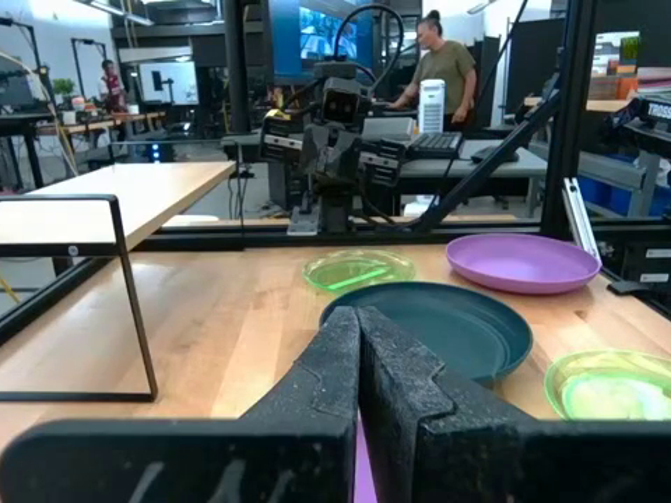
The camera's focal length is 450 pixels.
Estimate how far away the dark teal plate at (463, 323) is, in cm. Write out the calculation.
True size ≈ 18.9 cm
Opposite edges: (354, 291), (525, 355)
Size in the image = √((525 − 354)² + (355 − 291)²) = 183 px
Distance from the camera = focal length × true size ÷ size in the image = 450 × 18.9 ÷ 183 = 46.5 cm
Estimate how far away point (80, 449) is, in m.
0.04
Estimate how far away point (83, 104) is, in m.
3.78
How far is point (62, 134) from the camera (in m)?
3.50
